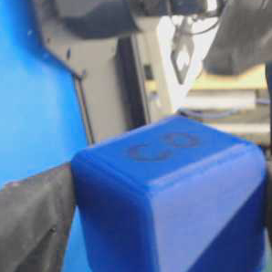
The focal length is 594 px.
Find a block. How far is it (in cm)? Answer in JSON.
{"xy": [169, 221], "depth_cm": 13.0}
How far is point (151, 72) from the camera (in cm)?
101.2
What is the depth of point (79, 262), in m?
0.649
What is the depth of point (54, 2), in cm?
56.1
